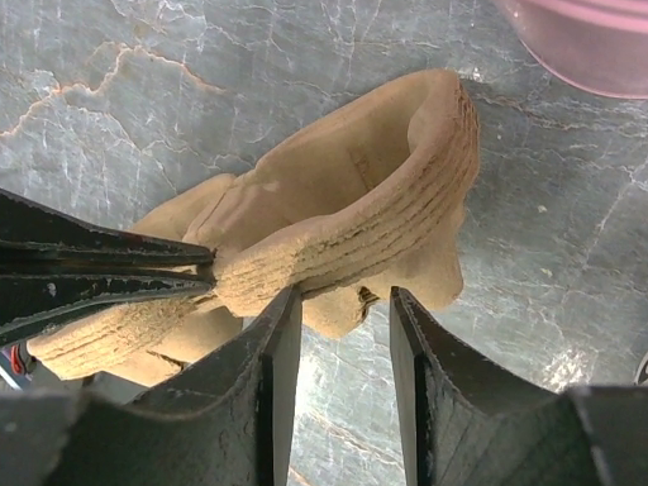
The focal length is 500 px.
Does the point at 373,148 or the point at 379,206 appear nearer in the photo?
the point at 379,206

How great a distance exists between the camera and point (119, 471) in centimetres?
4.1

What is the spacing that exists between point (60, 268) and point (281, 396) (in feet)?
0.205

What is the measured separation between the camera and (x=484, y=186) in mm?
205

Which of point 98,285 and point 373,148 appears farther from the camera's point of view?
point 373,148

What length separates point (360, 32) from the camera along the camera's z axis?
219 mm

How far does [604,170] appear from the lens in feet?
0.596

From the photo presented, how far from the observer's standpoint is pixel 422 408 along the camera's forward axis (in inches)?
3.40

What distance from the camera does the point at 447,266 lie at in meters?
0.155

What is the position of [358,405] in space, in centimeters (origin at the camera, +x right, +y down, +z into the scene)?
(1.8, 8.4, 25.8)

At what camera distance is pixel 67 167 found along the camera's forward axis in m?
0.336

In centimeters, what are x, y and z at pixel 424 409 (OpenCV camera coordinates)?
(1.7, 2.8, 8.3)

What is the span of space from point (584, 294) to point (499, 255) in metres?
0.037

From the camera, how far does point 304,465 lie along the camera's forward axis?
0.284m

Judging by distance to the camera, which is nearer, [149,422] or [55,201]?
[149,422]

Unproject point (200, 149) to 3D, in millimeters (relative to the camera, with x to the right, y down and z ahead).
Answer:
(-68, -52, 277)

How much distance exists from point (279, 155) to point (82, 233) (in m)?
0.109

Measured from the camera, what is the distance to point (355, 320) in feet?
0.602

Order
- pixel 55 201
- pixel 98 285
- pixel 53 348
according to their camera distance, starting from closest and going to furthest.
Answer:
pixel 98 285 < pixel 53 348 < pixel 55 201

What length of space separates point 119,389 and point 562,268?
0.966 ft

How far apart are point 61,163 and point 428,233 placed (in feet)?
0.956

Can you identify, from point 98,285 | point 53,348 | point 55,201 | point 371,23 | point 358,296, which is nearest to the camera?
point 98,285

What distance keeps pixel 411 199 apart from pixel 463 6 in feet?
0.363
